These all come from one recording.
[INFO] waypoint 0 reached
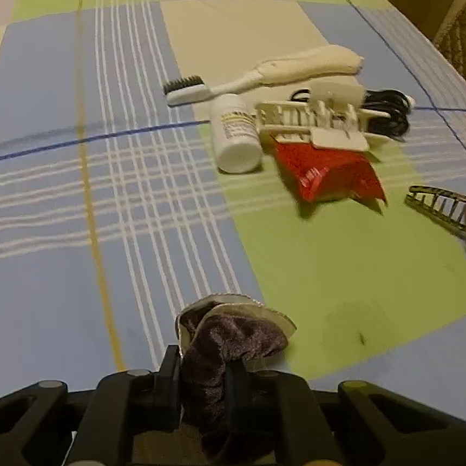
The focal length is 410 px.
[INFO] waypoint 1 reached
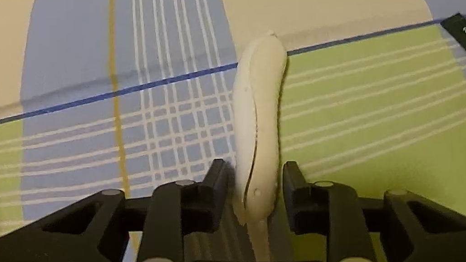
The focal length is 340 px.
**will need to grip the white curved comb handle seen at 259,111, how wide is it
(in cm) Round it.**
2 centimeters

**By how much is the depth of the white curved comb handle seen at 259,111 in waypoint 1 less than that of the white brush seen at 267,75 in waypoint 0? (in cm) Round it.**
10 centimeters

